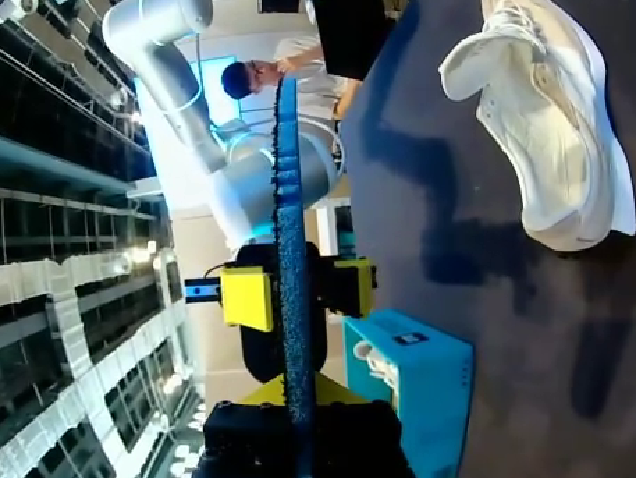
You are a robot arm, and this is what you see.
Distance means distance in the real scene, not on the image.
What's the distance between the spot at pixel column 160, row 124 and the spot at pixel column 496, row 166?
192.1cm
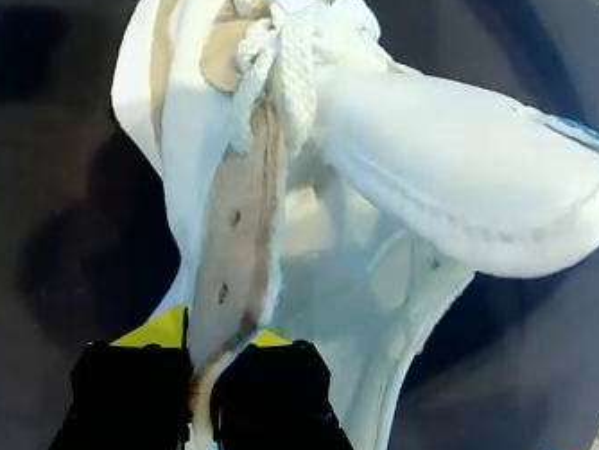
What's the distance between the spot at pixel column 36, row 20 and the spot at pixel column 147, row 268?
19.0cm
